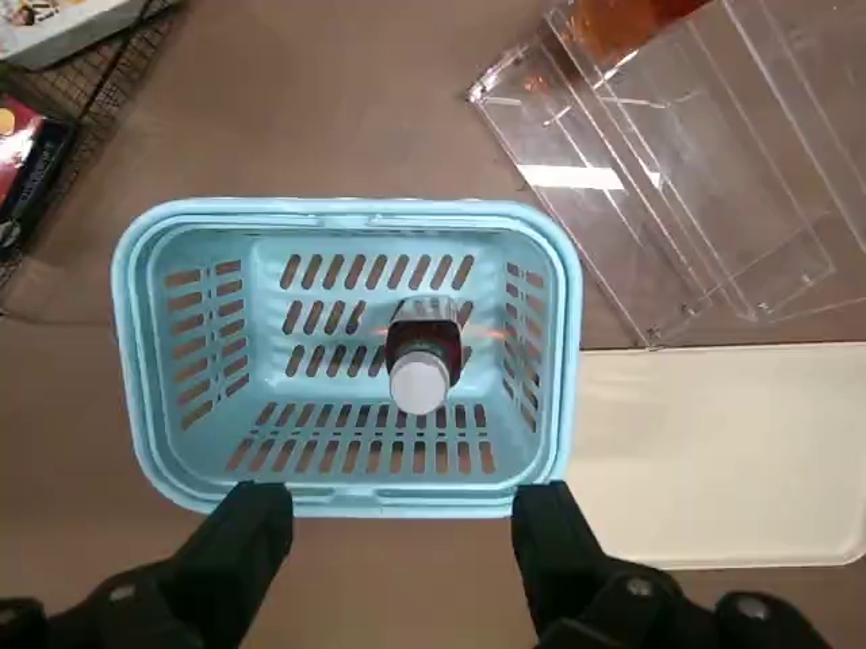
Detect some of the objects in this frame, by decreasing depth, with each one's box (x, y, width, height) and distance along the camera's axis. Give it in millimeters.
1. cream plastic tray: [568, 343, 298, 225]; 577 mm
2. light blue plastic basket: [112, 199, 470, 319]; 533 mm
3. clear plastic container: [470, 0, 396, 345]; 508 mm
4. black wire basket: [0, 0, 183, 291]; 490 mm
5. red and black box: [0, 89, 76, 168]; 449 mm
6. bottle with white cap: [386, 296, 75, 119]; 398 mm

